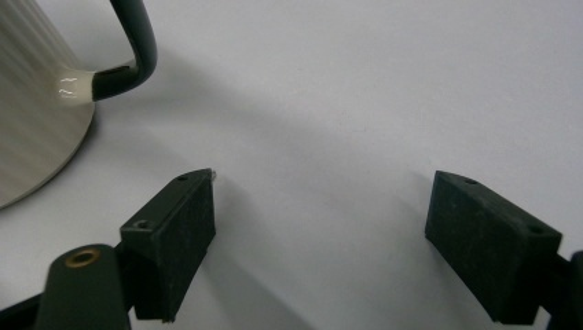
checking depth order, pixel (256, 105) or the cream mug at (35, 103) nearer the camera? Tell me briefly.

Looks like the cream mug at (35, 103).

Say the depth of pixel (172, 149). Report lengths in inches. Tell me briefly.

Approximately 4.7 inches.

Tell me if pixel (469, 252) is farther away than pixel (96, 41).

Nope

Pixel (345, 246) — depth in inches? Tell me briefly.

Close to 3.9 inches.

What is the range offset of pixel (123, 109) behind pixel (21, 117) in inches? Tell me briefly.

Close to 1.6 inches.

